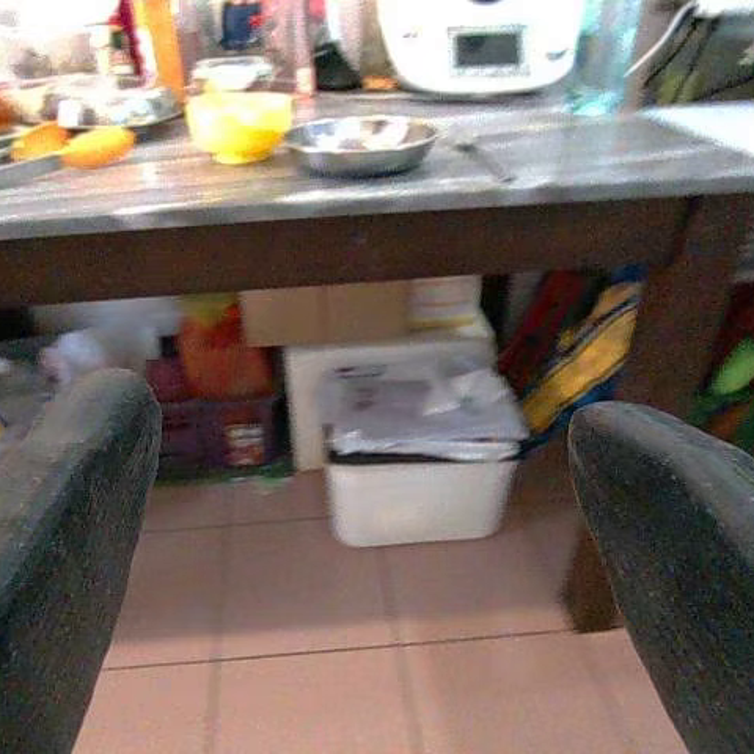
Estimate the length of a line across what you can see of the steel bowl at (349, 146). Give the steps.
True span ~ 13.0 cm
Opposite edges: (288, 146), (431, 146)
Span in the image = 431 - 288 = 143 px
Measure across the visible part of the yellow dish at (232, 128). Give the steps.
True span ~ 10.2 cm
Opposite edges: (189, 128), (289, 128)
Span in the image = 289 - 189 = 100 px
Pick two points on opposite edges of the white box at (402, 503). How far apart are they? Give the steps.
True span ~ 29.5 cm
Opposite edges: (331, 505), (505, 502)
Span in the image = sqrt((505 - 331)**2 + (505 - 502)**2) = 174 px
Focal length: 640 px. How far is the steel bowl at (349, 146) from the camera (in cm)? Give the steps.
Distance from the camera = focal length * true span / span in the image = 640 * 13.0 / 143 = 58.2 cm
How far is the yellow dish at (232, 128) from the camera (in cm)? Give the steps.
Distance from the camera = focal length * true span / span in the image = 640 * 10.2 / 100 = 65.3 cm
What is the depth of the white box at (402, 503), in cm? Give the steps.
Distance from the camera = focal length * true span / span in the image = 640 * 29.5 / 174 = 108.5 cm
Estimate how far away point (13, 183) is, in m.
0.635
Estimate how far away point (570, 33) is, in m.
0.863
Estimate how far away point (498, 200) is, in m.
0.550
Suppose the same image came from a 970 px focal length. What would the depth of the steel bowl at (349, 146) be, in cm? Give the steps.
Distance from the camera = focal length * true span / span in the image = 970 * 13.0 / 143 = 88.2 cm
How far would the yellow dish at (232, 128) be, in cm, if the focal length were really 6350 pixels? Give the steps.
Distance from the camera = focal length * true span / span in the image = 6350 * 10.2 / 100 = 647.7 cm
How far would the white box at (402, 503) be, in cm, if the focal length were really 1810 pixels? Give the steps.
Distance from the camera = focal length * true span / span in the image = 1810 * 29.5 / 174 = 306.9 cm
